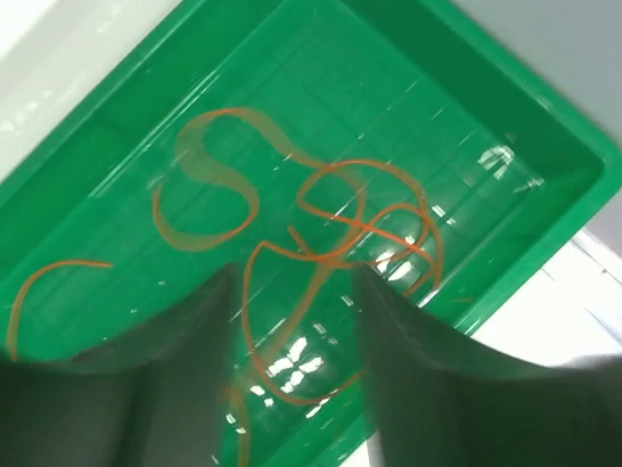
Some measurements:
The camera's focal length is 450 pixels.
How far is pixel [409, 363] from me, looking through this camera?
a) 1.0 inches
b) 1.8 inches
c) 3.3 inches
c
Please give distance of pixel [240, 105] from pixel [351, 261].
a) 10.0 inches
b) 5.8 inches
b
Tell me how far into the scene pixel [134, 361] sits, measured from the camera.
a) 12.1 inches
b) 5.7 inches
c) 2.7 inches
c
Estimate the distance between the camera and pixel [351, 261].
a) 21.0 inches
b) 12.7 inches
b
